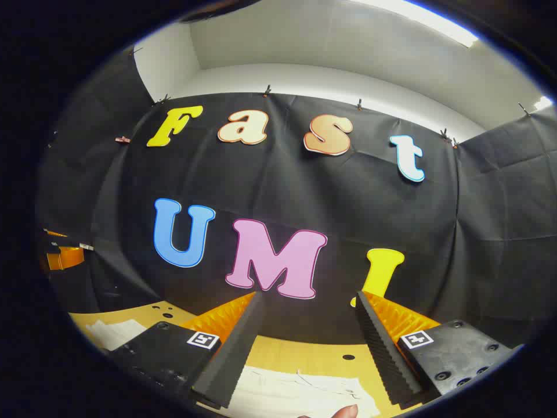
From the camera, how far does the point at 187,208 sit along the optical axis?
31.13 inches

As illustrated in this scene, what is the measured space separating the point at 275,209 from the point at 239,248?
235mm

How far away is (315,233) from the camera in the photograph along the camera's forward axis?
0.710m

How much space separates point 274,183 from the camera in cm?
75.4

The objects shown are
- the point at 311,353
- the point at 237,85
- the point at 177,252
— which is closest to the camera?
the point at 311,353

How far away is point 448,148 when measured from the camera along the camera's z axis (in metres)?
0.697

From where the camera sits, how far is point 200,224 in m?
0.773

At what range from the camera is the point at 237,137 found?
815 millimetres

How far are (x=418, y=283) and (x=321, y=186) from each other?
686 mm

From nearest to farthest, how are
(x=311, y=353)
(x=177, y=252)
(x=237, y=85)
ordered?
1. (x=311, y=353)
2. (x=177, y=252)
3. (x=237, y=85)

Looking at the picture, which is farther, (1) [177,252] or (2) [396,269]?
(1) [177,252]

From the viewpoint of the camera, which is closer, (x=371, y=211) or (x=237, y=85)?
(x=371, y=211)

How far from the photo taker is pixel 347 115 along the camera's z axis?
78.6 cm

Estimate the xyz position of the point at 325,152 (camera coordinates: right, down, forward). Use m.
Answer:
(0.189, -0.270, 0.734)

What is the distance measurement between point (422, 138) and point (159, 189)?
1.433 metres

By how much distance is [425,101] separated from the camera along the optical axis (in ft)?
2.747

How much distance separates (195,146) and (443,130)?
153.8 centimetres

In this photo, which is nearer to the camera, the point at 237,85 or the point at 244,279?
the point at 244,279

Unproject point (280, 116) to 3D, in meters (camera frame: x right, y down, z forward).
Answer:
(-0.008, -0.514, 0.819)

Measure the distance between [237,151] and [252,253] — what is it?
51.2cm

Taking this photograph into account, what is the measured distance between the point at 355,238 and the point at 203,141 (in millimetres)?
876

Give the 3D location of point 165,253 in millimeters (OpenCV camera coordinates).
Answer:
(-571, 237, 778)

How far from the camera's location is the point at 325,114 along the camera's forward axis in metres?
0.791
